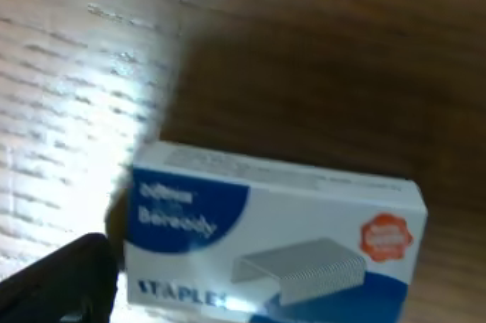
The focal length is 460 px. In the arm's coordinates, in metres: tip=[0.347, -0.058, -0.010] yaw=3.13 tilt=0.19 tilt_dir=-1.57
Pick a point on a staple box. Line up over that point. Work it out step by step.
Staple box: pixel (274, 252)
Spot straight below the gripper: (309, 270)
Error right in the picture ~ -0.006 m
Error up in the picture ~ 0.012 m
Picture right, in the arm's axes = (cos(yaw), sin(yaw)) = (cos(3.13), sin(3.13)) = (-1.000, 0.012)
Picture up, in the arm's axes = (-sin(yaw), cos(yaw)) = (-0.012, -1.000)
Move = error right * picture right + error up * picture up = -0.006 * (-1.000, 0.012) + 0.012 * (-0.012, -1.000) = (0.006, -0.012) m
Goal = tip + move = (0.347, -0.058) + (0.006, -0.012) = (0.353, -0.070) m
Length of the move = sqrt(0.006**2 + (-0.012)**2) = 0.013 m
Lined up before the move (within 0.02 m)? 0.013 < 0.02, so yes
